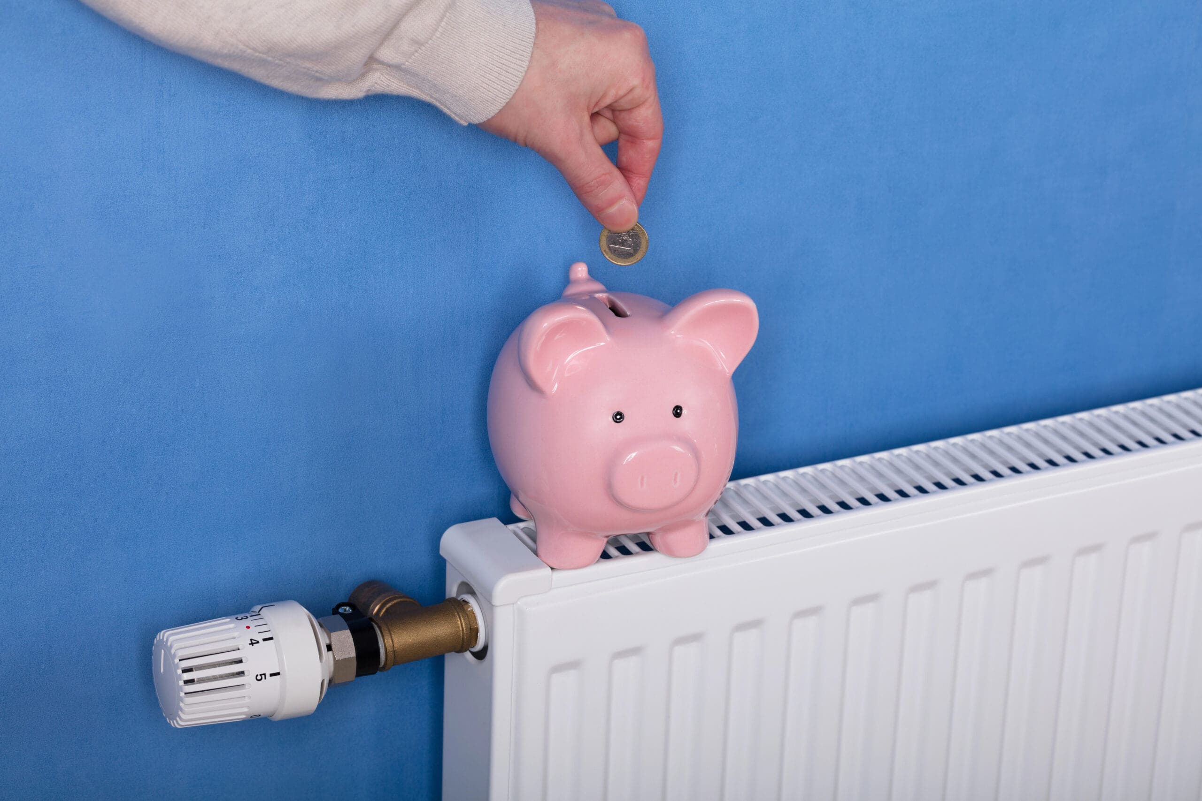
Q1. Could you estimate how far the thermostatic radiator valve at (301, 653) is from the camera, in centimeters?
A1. 73.9

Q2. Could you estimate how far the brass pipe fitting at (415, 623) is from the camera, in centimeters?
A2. 77.3

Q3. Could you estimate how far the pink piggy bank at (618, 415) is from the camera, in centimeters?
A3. 71.5

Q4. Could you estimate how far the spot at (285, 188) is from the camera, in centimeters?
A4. 74.8

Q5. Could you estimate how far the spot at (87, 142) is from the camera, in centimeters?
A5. 70.9

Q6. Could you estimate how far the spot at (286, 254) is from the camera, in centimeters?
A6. 75.6

